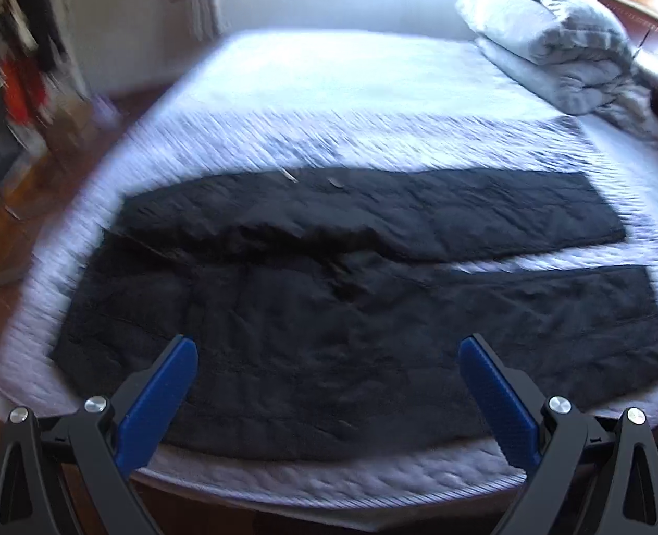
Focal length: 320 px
closer one? point (173, 42) / point (304, 45) point (304, 45)
Of point (207, 394) and point (437, 2), which has the smaller depth? point (207, 394)
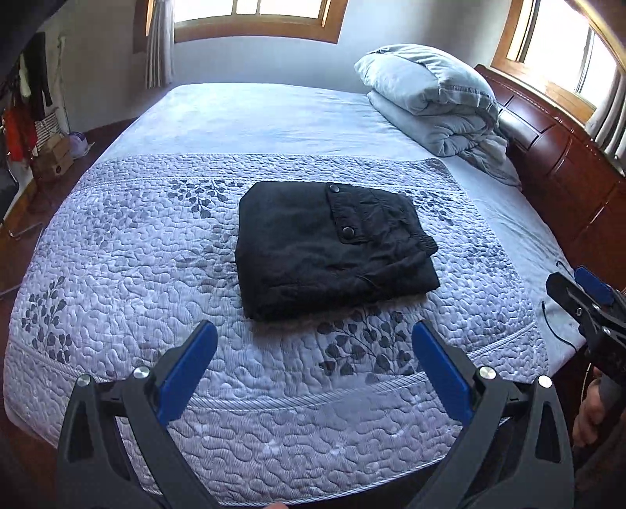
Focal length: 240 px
closer one? point (130, 368) / point (250, 60) point (130, 368)
Of point (190, 414) and point (396, 281), which has the smaller depth? point (190, 414)
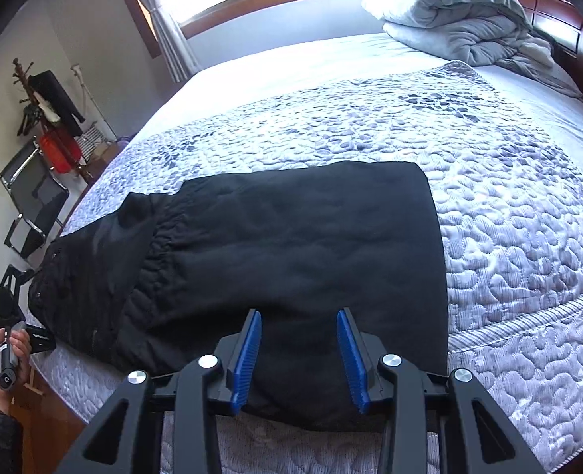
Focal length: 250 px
closer one? point (188, 296) / point (322, 96) point (188, 296)
Of point (270, 216) and point (175, 58), which has the smaller depth? point (270, 216)
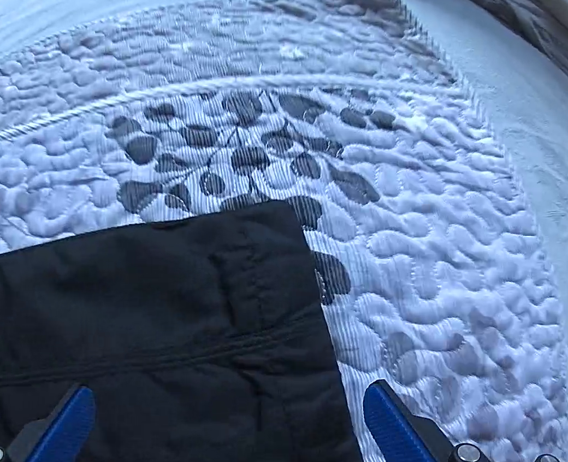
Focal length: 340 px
closer one? point (348, 215) / point (312, 421) point (312, 421)
Of point (173, 453) and point (152, 98), which has the smaller depth? point (173, 453)
